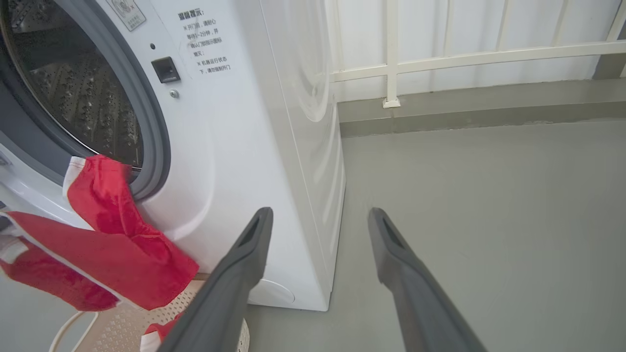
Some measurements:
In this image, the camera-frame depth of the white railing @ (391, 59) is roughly 32.0 inches.
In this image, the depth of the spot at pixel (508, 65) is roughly 33.1 inches.
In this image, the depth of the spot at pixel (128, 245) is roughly 12.1 inches.
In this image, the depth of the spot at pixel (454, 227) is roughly 20.8 inches.
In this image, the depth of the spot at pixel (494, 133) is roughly 30.8 inches.
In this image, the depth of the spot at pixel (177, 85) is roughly 8.8 inches.
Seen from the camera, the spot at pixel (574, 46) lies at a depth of 28.1 inches.
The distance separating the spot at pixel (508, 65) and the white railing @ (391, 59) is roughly 17.5 inches.
